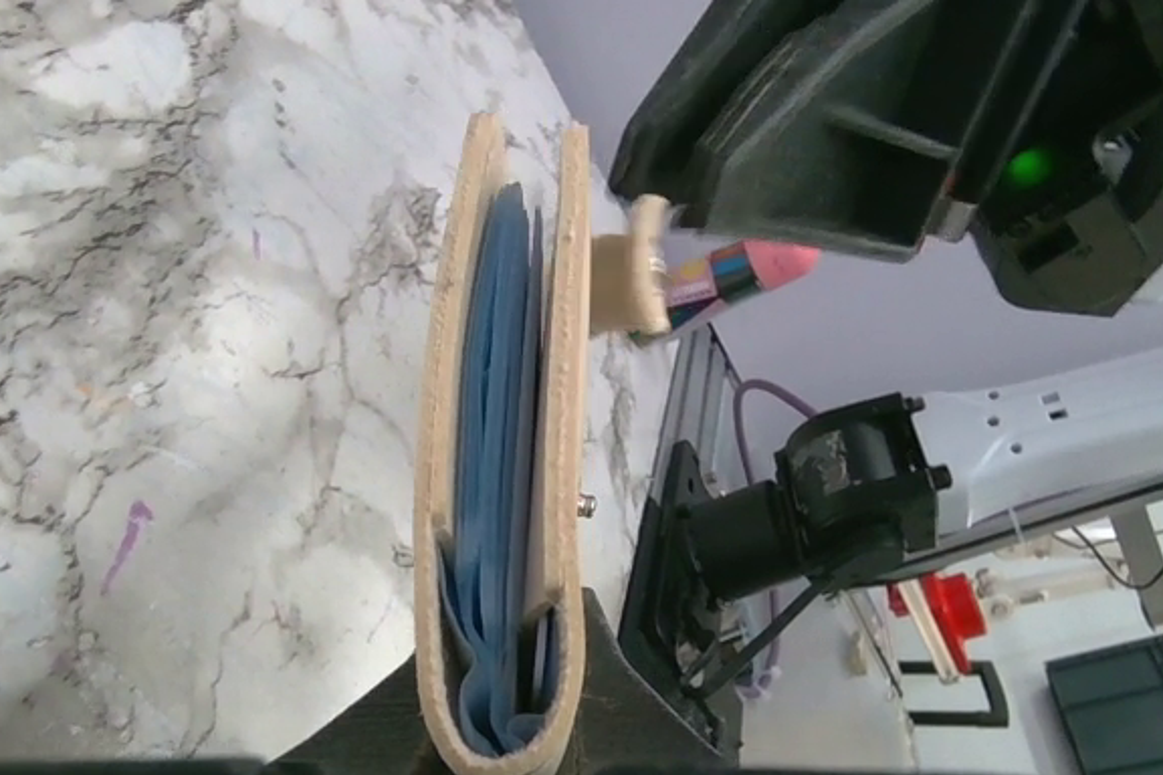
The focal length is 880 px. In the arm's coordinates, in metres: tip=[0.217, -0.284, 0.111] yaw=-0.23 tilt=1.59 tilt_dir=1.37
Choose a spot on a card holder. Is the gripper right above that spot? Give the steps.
Card holder: at (566, 406)
Where the gripper would land: (149, 752)
Error right in the image ≈ -0.052 m (as if seen from straight overhead; perspective puts the point's pixel right of the landing spot)
Error up in the image ≈ -0.023 m (as if seen from straight overhead; perspective puts the point's pixel above the landing spot)
Image right, in the arm's axes = (cos(yaw), sin(yaw)) = (cos(-0.23), sin(-0.23)) = (0.974, -0.228)
Image up, in the arm's axes = (-sin(yaw), cos(yaw)) = (0.228, 0.974)
Move = error right × image right + error up × image up = -0.052 × (0.974, -0.228) + (-0.023) × (0.228, 0.974) = (-0.056, -0.011) m
New position = tip + move = (0.217, -0.284) + (-0.056, -0.011) = (0.161, -0.295) m
Distance to move = √((-0.056)² + (-0.011)²) = 0.057 m
Lined up (within 0.02 m)? 0.057 ≥ 0.02, so no
